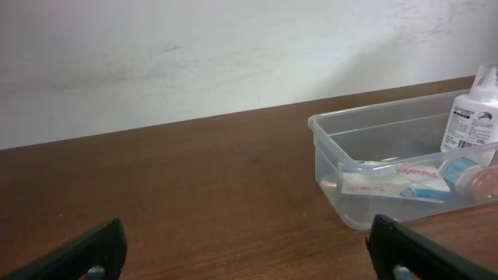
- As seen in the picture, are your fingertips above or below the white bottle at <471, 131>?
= below
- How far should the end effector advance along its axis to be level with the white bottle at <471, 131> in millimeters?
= 249
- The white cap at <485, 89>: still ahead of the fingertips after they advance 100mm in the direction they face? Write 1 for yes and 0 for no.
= 1
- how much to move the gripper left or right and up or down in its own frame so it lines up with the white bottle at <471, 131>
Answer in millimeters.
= 309 to the right, then 70 down
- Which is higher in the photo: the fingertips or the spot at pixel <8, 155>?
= the spot at pixel <8, 155>
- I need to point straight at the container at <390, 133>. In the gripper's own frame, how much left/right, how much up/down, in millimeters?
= 214 to the right, then 86 down
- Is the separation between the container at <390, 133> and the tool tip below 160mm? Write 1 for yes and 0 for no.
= 0
